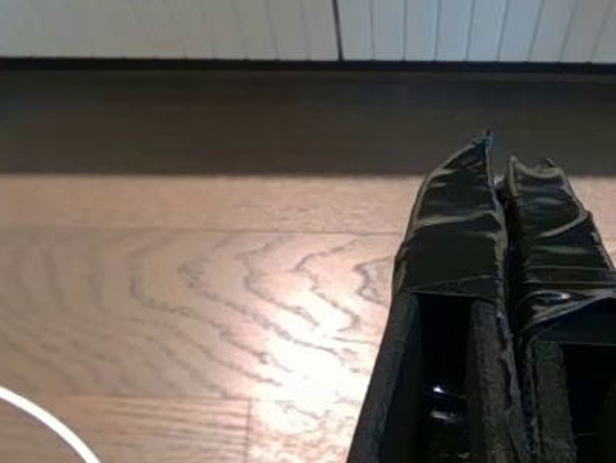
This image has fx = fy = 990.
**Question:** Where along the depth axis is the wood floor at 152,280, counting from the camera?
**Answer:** 30.4 in

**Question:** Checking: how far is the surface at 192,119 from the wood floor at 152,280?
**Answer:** 5.4 in

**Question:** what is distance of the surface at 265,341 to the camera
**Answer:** 29.6 in

